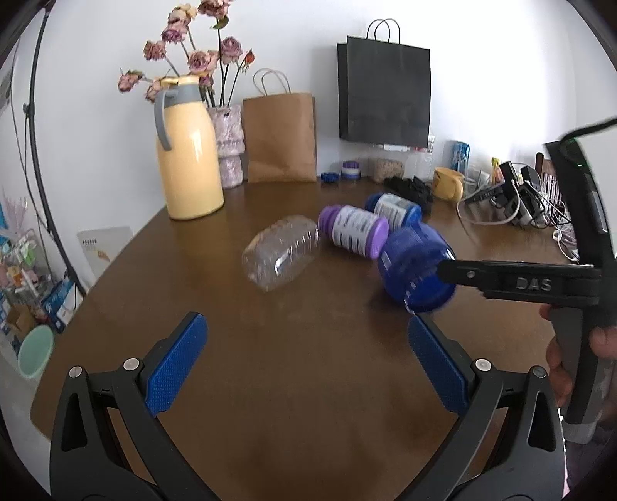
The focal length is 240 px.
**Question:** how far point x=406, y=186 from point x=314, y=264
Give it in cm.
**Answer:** Approximately 36.8 cm.

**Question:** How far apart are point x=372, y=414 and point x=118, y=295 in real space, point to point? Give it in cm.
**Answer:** Approximately 34.9 cm.

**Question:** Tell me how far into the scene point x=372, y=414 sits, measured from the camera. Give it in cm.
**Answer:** Approximately 15.3 cm.

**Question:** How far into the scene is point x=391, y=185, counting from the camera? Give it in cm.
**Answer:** Approximately 62.6 cm.

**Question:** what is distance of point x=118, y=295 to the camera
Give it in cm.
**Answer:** Approximately 26.0 cm.

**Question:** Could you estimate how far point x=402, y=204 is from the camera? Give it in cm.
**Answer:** Approximately 36.9 cm.

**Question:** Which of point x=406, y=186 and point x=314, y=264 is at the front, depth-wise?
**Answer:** Point x=314, y=264.

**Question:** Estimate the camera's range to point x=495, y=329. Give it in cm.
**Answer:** Approximately 20.9 cm.

